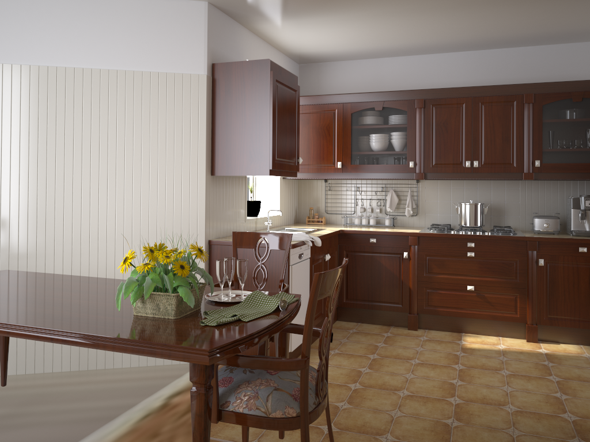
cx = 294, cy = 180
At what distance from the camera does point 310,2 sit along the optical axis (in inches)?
137

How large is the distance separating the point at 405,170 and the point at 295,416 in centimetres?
316

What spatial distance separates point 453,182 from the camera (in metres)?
4.71

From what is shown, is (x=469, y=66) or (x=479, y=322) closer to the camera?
(x=479, y=322)

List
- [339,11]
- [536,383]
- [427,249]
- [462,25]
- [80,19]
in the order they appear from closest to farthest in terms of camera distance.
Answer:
[536,383] → [80,19] → [339,11] → [462,25] → [427,249]

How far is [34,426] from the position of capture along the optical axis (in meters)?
2.51

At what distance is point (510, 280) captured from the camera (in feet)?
13.1

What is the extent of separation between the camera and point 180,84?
3.42 m

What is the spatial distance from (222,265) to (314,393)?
0.58 metres

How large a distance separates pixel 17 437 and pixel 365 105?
3436 mm

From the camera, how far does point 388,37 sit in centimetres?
426

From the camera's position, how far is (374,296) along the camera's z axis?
4363 millimetres

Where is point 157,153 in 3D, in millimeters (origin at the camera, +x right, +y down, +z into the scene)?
(-917, -179, 3385)

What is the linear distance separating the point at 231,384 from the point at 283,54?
3.73m

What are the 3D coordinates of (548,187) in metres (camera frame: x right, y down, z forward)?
(2.21, 0.07, 4.44)

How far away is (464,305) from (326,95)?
2163 millimetres

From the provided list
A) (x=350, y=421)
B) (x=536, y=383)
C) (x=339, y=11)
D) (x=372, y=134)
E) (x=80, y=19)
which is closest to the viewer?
(x=350, y=421)

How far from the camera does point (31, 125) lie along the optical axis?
3.22m

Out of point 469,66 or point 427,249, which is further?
point 469,66

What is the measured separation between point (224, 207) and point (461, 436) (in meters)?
2.10

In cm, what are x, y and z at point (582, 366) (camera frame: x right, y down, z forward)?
(191, 124, 339)

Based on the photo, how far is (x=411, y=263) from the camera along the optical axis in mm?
4238
